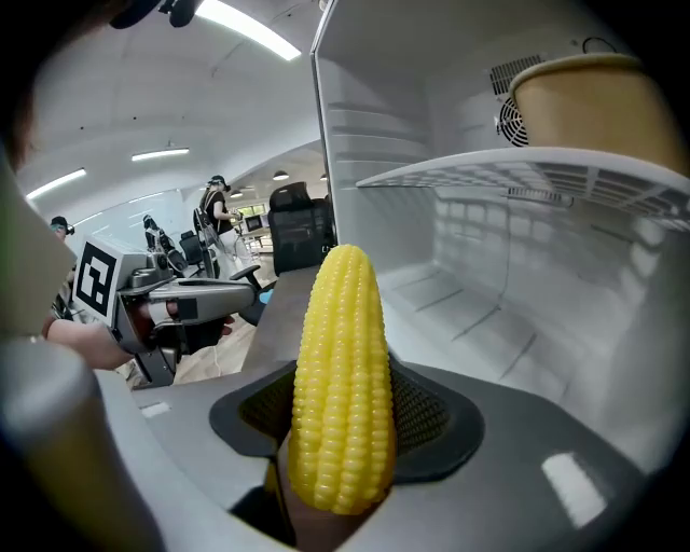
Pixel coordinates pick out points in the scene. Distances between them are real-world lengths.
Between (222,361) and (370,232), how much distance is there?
1586 millimetres

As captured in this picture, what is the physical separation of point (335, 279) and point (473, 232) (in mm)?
263

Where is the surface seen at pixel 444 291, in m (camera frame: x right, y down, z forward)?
(0.161, 0.025, 0.239)

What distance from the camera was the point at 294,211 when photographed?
1.03 metres

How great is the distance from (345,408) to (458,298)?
9.03 inches

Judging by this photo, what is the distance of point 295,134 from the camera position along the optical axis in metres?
2.35

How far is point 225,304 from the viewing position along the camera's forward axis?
138 mm

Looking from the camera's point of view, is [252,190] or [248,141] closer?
[248,141]

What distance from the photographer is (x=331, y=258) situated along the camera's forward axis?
0.377ft

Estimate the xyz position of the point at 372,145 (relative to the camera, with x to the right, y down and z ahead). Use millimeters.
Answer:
(41, -201, 208)

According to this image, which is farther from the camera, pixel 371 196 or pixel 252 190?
pixel 252 190

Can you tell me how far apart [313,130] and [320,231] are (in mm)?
2609

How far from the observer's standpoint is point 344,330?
86 millimetres

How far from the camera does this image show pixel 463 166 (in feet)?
0.27

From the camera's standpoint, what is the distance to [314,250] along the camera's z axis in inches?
41.84

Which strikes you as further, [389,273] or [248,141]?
[248,141]

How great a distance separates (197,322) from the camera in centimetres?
11.9

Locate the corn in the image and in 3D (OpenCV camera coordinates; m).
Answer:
(339, 377), at (-0.003, 0.050, 0.073)
